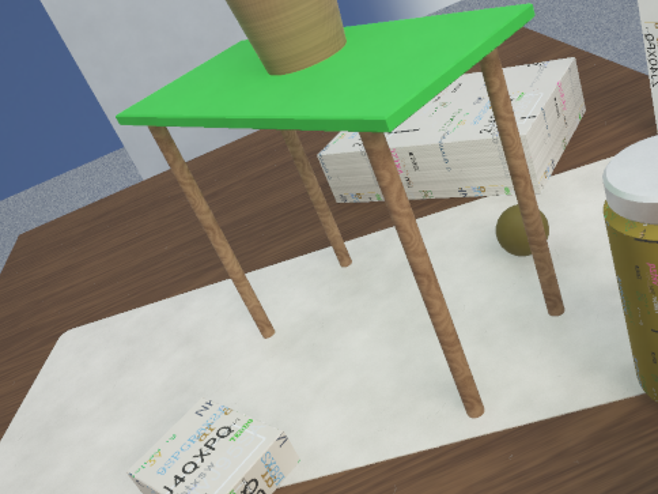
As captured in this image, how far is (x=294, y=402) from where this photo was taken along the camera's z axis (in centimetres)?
49.7

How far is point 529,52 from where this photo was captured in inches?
35.31

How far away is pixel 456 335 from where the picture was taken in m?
0.393

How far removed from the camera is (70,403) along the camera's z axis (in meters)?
0.607

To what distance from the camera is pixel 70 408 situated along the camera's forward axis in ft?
1.967

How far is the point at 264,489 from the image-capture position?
1.400ft

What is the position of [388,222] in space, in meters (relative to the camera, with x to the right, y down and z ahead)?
(0.056, -0.023, 0.664)

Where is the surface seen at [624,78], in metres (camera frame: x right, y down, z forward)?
(0.310, -0.176, 0.732)

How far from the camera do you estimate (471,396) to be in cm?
41.2

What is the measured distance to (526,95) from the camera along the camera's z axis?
2.096 feet

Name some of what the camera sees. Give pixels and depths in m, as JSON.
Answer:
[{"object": "box", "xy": [215, 470], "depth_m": 0.426}]

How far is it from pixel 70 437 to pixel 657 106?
55.5cm
